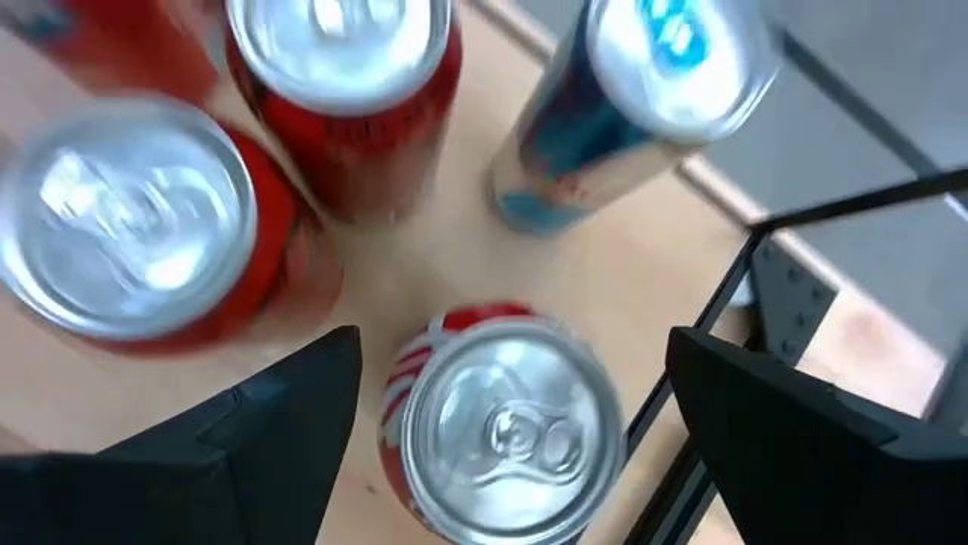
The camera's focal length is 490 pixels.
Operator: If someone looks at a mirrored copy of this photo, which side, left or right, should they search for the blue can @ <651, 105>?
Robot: left
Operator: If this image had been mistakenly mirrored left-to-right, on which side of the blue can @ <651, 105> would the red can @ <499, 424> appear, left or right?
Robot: right
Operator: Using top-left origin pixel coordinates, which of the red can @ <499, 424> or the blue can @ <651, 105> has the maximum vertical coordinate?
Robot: the red can
